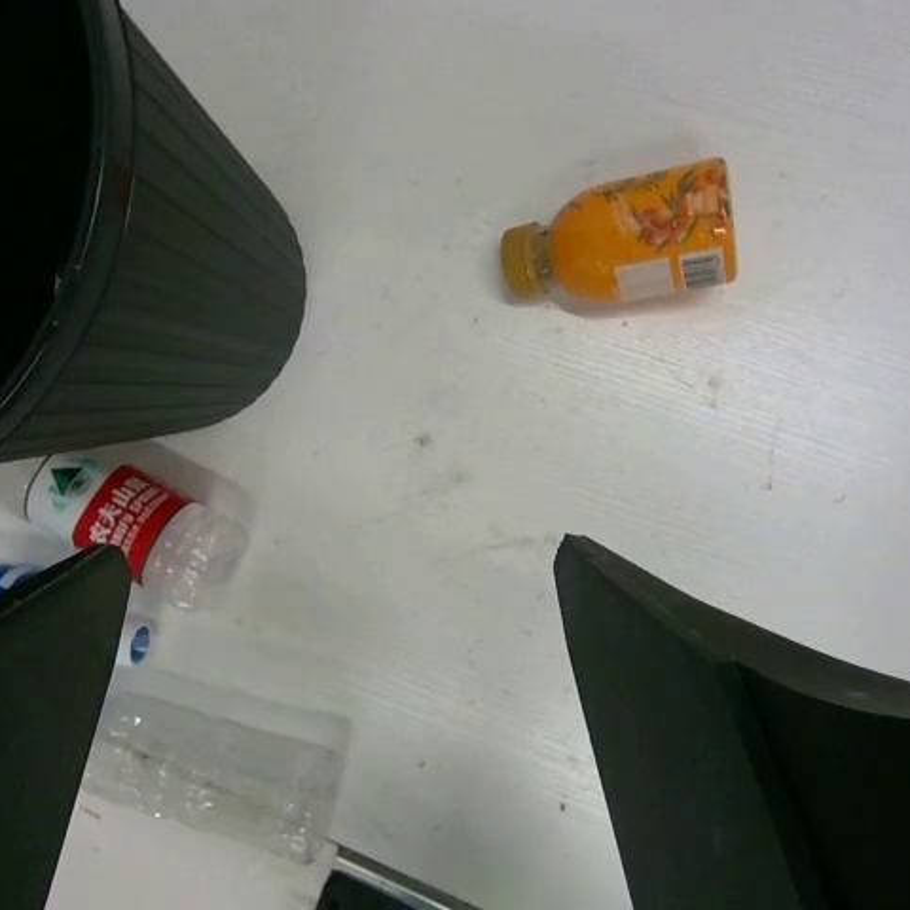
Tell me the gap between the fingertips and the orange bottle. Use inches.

Distance is 11.8 inches.

